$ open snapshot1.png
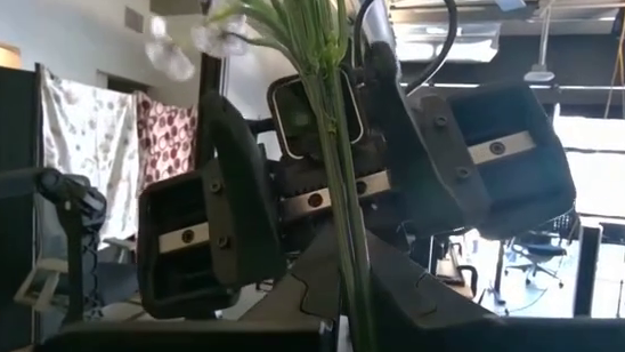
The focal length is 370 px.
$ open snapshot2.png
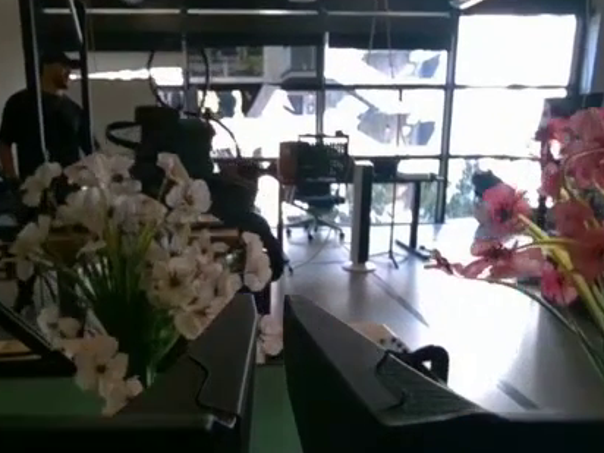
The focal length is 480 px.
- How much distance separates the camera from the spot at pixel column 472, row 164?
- 16.0ft.
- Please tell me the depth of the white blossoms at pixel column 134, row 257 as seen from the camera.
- 1.2ft.
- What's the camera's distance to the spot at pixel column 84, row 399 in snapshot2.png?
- 2.1ft.
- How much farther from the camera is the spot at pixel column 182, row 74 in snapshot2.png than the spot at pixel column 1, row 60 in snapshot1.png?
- 5.3ft.
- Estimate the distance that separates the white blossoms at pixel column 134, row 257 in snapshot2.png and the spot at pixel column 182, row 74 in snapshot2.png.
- 15.0ft.
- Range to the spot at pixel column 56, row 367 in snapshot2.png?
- 2.2ft.
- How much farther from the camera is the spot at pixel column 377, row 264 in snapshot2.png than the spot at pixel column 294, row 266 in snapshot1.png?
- 14.4ft.
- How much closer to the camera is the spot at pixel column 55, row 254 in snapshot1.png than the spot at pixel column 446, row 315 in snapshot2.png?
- 3.9ft.
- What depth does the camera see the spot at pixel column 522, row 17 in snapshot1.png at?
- 10.4ft.
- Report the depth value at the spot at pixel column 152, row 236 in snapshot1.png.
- 0.6ft.
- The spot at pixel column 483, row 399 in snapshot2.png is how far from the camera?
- 7.6ft.
